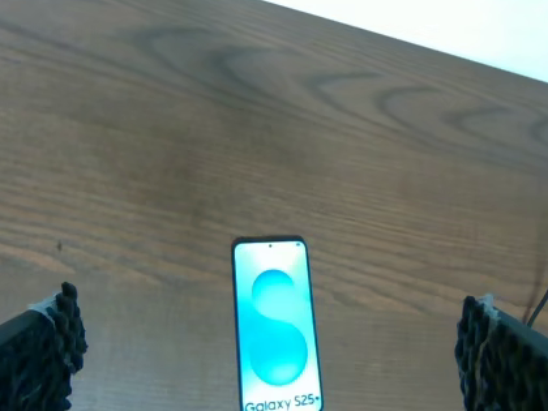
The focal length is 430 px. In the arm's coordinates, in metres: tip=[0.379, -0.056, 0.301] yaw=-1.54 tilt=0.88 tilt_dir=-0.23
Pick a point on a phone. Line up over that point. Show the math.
Phone: pixel (278, 364)
Spot straight below the gripper: (168, 342)
Error right in the picture ≈ 0.099 m
Error up in the picture ≈ -0.017 m
Picture right, in the arm's axes = (cos(yaw), sin(yaw)) = (cos(-1.54), sin(-1.54)) = (0.031, -1.000)
Picture up, in the arm's axes = (-sin(yaw), cos(yaw)) = (1.000, 0.031)
Move = error right × picture right + error up × picture up = 0.099 × (0.031, -1.000) + (-0.017) × (1.000, 0.031) = (-0.014, -0.100) m
Target = tip + move = (0.379, -0.056) + (-0.014, -0.100) = (0.365, -0.156) m
Distance to move = √((-0.014)² + (-0.100)²) = 0.101 m
Lined up before moving (within 0.02 m)? 0.101 ≥ 0.02, so no
